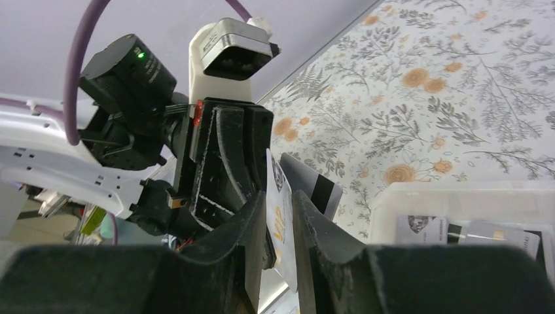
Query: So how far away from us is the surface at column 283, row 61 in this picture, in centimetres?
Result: Estimated at 74.9 cm.
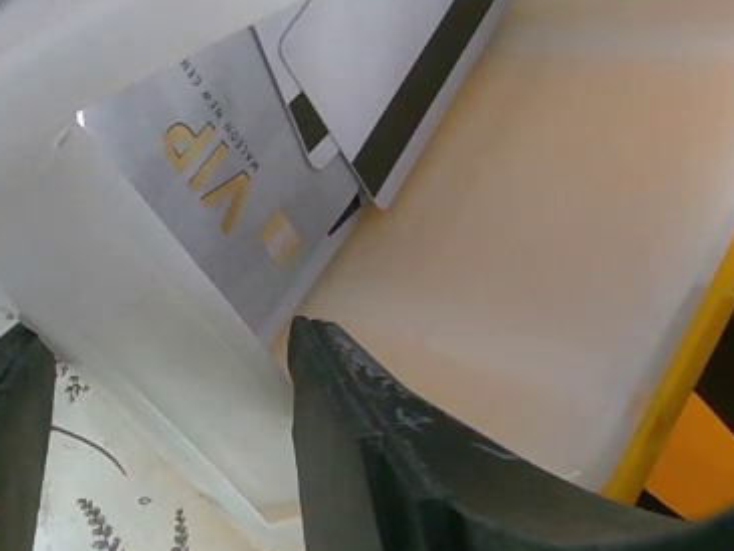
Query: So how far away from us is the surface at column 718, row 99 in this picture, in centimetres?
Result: Estimated at 20.3 cm.
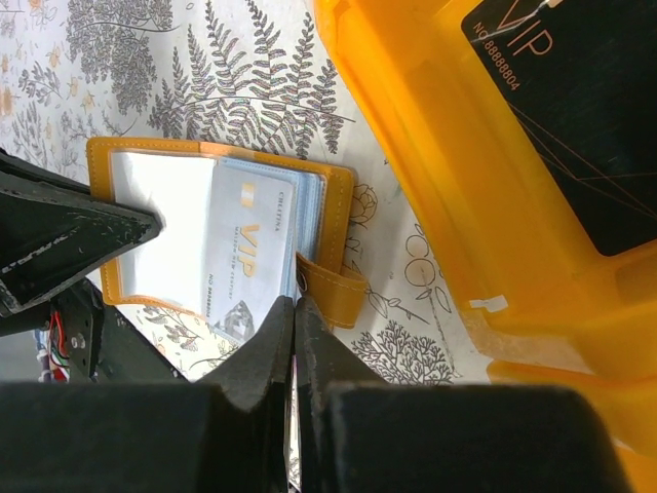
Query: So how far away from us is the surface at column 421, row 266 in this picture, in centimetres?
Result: Estimated at 17.4 cm.
